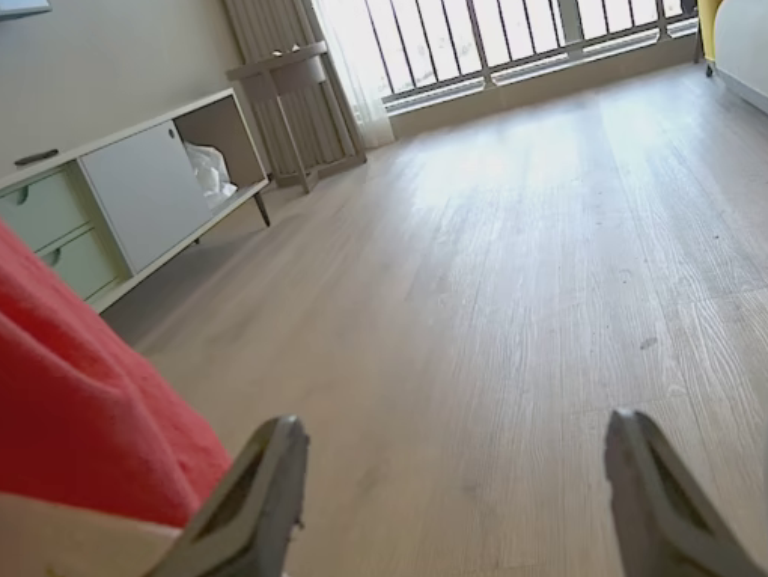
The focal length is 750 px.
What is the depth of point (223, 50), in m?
3.26
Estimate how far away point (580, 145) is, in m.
2.45
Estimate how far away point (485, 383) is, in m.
1.21
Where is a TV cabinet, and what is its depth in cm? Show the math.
Pixel: (119, 205)
Endpoints: (105, 139), (168, 260)
Size in pixels = √((168 - 105)² + (260 - 139)²) = 136 px
True size ≈ 33.8 cm
Depth = focal length × true size / size in pixels = 750 × 33.8 / 136 = 186.4 cm
